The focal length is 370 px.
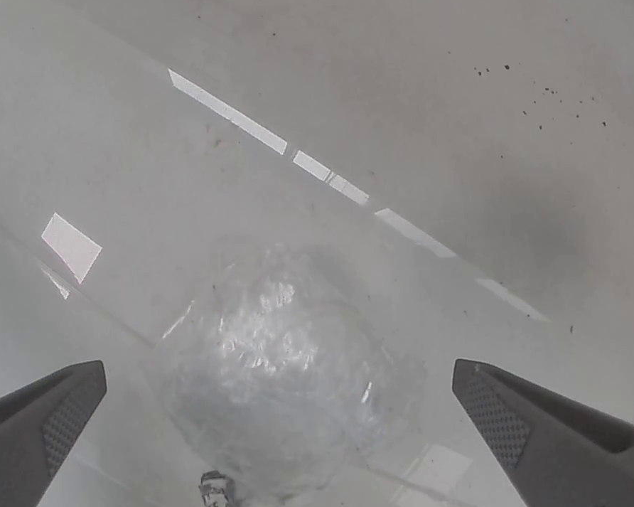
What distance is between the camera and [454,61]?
16.7 centimetres

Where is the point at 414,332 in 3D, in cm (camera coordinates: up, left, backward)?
(-3.4, -4.2, -16.0)

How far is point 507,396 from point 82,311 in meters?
0.146

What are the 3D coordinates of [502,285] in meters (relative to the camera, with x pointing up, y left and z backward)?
(-0.017, -0.087, -0.169)

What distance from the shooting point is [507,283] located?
0.170 meters

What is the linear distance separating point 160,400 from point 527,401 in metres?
0.125

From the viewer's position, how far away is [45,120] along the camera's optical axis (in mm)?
126

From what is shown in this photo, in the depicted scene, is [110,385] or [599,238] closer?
[110,385]

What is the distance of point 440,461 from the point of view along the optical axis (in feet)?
0.533

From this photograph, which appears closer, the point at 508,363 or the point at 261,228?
the point at 261,228

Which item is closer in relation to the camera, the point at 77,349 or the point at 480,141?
the point at 77,349

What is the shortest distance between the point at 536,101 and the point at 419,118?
0.078 m

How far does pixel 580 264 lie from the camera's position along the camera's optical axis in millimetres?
179

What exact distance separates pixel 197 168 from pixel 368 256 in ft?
0.261

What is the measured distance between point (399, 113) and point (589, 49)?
0.162 meters

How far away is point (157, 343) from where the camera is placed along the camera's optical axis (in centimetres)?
13.7

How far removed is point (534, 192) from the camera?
0.570 feet

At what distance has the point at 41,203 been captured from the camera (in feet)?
0.416

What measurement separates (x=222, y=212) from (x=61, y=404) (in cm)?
9.2

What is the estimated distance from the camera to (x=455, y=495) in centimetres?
16.4

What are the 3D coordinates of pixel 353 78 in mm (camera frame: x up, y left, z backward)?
(78, -18, -155)
